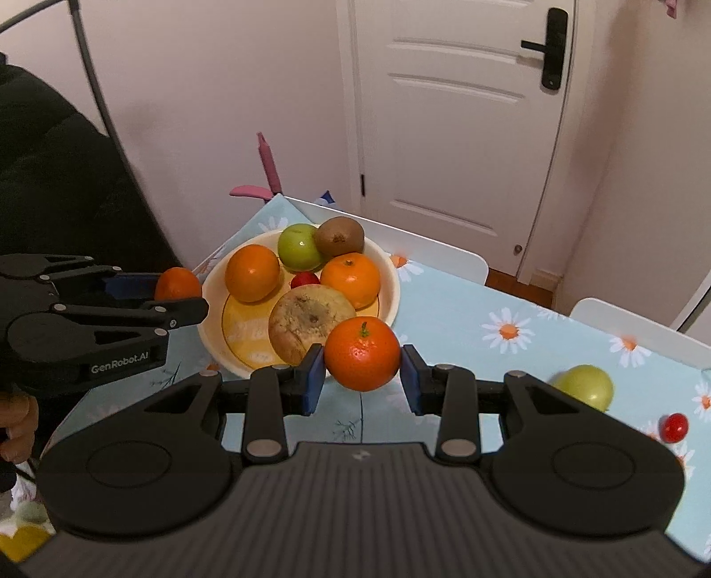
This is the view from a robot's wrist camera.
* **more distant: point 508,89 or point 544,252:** Point 544,252.
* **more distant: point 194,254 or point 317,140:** Point 317,140.
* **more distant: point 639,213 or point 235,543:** Point 639,213.
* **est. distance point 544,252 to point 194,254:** 49.8 inches.
